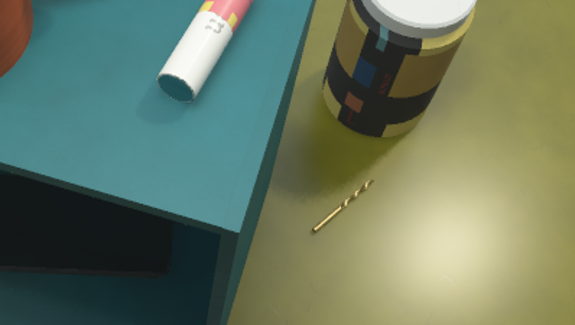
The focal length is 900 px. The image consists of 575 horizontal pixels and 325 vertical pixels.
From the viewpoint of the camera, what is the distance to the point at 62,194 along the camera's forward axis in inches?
25.60

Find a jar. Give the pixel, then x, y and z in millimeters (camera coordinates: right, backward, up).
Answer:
(399, 33), at (74, -615, 85)

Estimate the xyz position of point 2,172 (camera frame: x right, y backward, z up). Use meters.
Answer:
(-0.212, -0.661, -0.007)

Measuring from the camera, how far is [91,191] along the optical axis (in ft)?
1.210

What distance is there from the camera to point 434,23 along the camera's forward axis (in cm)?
60.6

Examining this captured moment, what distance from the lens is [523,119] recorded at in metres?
0.756

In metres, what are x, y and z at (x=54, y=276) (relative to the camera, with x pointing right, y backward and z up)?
(-0.166, -0.627, -0.081)

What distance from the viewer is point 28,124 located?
0.377 metres

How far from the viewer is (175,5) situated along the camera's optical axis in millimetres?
417

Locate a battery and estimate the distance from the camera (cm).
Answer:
(208, 35), 38.9 cm

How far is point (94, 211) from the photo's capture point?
647mm

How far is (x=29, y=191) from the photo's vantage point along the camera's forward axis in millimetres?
648
